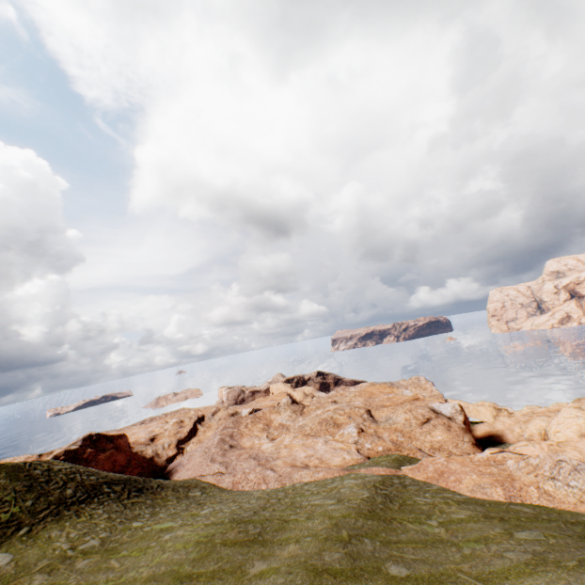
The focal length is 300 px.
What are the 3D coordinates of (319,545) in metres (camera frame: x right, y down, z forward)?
(1.25, 12.01, 13.82)

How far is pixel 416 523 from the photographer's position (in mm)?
16366

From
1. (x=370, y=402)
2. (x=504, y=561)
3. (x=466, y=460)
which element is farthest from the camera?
(x=370, y=402)

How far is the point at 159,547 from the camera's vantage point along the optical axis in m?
16.3

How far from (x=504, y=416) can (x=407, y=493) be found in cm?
4795

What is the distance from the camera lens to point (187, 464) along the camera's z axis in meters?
45.0

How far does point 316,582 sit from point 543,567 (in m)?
8.03

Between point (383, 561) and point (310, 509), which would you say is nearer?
point (383, 561)

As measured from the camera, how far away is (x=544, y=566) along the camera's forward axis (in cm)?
1050

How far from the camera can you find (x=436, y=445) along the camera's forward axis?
119ft

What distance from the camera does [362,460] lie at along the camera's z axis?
108 ft

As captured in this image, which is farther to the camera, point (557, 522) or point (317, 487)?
point (317, 487)

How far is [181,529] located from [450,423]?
112ft

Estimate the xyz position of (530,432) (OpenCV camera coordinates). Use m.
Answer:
(31.99, 19.24, 40.22)

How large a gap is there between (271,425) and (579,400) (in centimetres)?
4219

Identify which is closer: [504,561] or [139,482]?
[504,561]

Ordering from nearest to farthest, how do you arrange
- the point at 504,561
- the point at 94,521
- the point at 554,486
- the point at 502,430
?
the point at 504,561, the point at 554,486, the point at 94,521, the point at 502,430

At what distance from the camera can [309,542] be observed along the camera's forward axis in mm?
14370

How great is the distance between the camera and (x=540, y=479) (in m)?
19.7

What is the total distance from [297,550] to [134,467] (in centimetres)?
3906

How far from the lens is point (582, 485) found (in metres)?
18.1

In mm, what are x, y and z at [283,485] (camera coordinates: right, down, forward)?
(-869, 18918, 28517)

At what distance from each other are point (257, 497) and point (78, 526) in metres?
12.9
